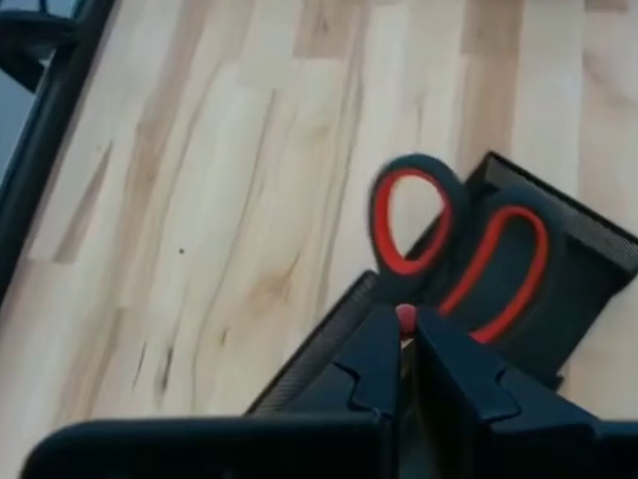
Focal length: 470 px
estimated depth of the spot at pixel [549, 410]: 2.2in
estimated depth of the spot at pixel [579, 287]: 10.5in
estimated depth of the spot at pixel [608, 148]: 11.5in
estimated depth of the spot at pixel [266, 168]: 13.9in
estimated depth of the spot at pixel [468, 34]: 13.6in
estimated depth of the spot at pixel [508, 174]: 11.1in
